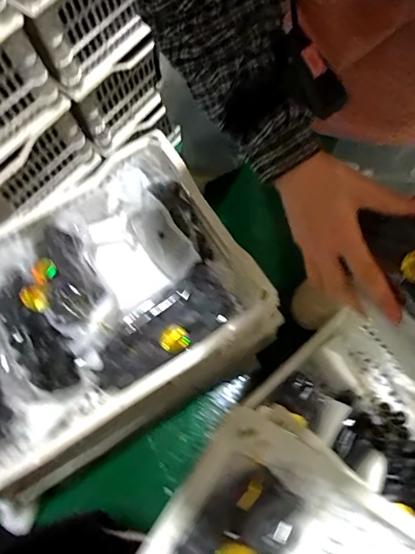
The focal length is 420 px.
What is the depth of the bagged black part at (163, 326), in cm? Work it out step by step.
Endpoints: (99, 386), (222, 284)
Physical size ≈ 23.8 cm
Size in pixels = √((222 − 99)² + (386 − 284)²) = 160 px
Distance from the camera = focal length × physical size ÷ size in pixels = 420 × 23.8 ÷ 160 = 62.5 cm
